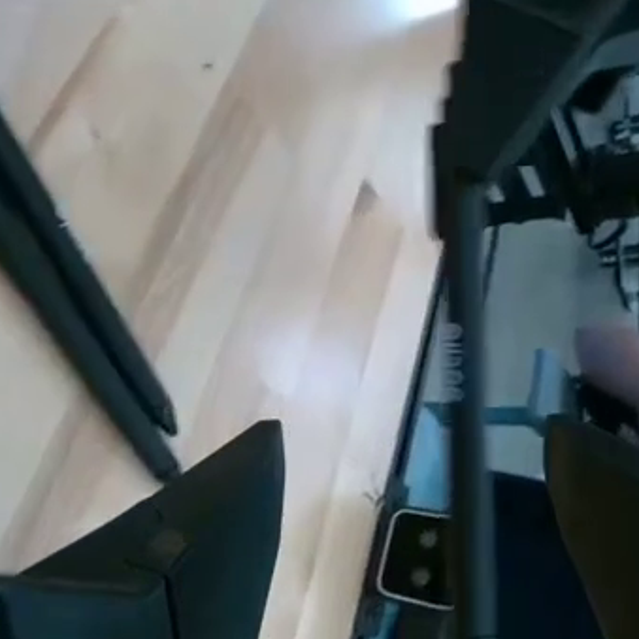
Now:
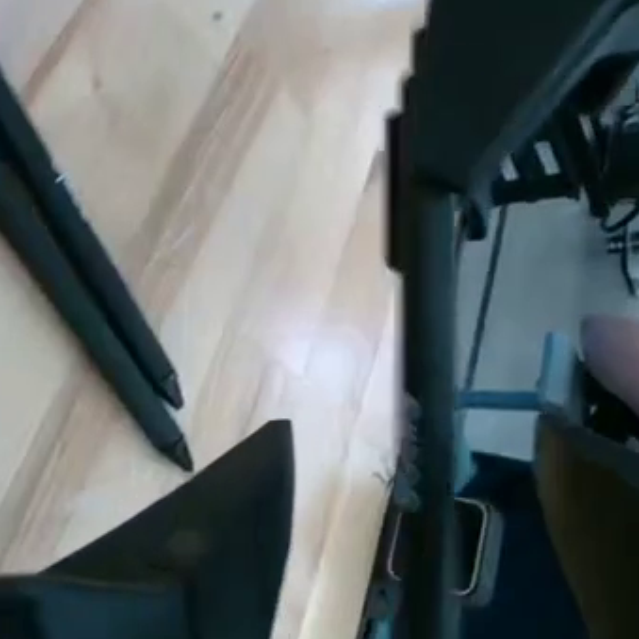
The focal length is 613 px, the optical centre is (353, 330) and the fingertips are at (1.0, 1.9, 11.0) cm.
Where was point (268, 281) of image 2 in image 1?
[258, 311]
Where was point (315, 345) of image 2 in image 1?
[304, 370]
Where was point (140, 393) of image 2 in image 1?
[136, 420]
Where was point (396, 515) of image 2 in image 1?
[387, 532]
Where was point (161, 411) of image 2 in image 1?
[156, 438]
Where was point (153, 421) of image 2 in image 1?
[149, 447]
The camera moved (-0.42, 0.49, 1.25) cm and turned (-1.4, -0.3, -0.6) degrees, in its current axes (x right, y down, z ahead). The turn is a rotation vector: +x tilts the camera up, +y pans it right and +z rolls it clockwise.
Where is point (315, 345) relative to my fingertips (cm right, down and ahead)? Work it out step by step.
Same point in image 1: (304, 370)
Lens distortion: small
With the camera's turn undone = (304, 370) rotated by (1.4, 0.3, 0.6) degrees = (307, 354)
Shift in y = 354 - 345 = 9 px, too small to triangulate
Estimated depth ≈ 25.6 cm
Right of the camera = (x - centre x) · depth / focal length = (315 - 353) · 25.6 / 613 = -1.6 cm
Down from the camera = (y - centre y) · depth / focal length = (345 - 330) · 25.6 / 613 = 0.6 cm
Offset = (right, down, depth) - fingertips = (-1.6, 0.6, 25.6) - (1.0, 1.9, 11.0) = (-2.6, -1.3, 14.6) cm
Between the fingers? no
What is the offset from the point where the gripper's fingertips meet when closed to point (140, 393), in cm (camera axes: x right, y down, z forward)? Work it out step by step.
Same point in image 1: (136, 420)
Lens distortion: small
With the camera's turn undone = (136, 420) rotated by (1.4, 0.3, 0.6) degrees = (139, 402)
Shift in y = 402 - 393 = 9 px, too small to triangulate
Estimated depth ≈ 17.8 cm
Right of the camera = (x - centre x) · depth / focal length = (140 - 353) · 17.8 / 613 = -6.2 cm
Down from the camera = (y - centre y) · depth / focal length = (393 - 330) · 17.8 / 613 = 1.8 cm
Offset = (right, down, depth) - fingertips = (-6.2, 1.8, 17.8) - (1.0, 1.9, 11.0) = (-7.2, -0.1, 6.8) cm
Between the fingers? no
